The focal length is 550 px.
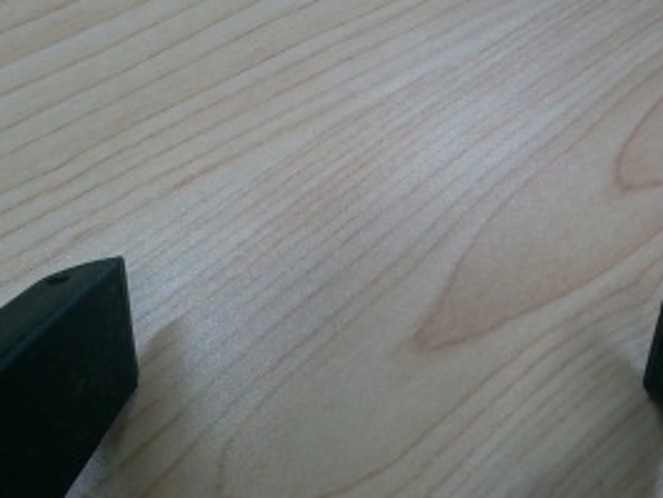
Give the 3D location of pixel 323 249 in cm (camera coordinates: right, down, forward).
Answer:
(-0.1, 0.0, 10.9)

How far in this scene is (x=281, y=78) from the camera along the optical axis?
0.129 m

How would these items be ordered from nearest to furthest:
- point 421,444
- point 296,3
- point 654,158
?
point 421,444 < point 654,158 < point 296,3

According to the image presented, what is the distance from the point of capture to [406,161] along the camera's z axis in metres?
0.118

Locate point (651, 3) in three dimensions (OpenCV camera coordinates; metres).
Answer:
(0.083, -0.063, 0.139)

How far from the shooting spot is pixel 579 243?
0.109 m

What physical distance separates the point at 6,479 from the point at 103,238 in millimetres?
59

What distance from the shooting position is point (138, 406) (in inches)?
3.74

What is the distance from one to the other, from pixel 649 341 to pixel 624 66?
6.9 centimetres

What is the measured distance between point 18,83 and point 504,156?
0.113 m

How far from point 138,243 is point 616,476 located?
0.097 m

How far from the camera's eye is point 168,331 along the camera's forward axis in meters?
0.101

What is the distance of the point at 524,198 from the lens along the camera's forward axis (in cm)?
11.3

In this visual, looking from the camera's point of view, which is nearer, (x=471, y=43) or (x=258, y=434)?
(x=258, y=434)

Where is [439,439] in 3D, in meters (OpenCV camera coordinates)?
(0.018, 0.033, 0.092)

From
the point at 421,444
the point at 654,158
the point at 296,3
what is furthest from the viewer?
the point at 296,3

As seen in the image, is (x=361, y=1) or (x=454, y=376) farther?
(x=361, y=1)

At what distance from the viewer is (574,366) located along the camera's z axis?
97 mm

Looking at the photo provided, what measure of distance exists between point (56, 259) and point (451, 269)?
0.078 meters

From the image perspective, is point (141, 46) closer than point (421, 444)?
No

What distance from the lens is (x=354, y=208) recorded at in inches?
4.44

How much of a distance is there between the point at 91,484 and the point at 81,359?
0.030 metres

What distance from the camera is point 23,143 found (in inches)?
4.77
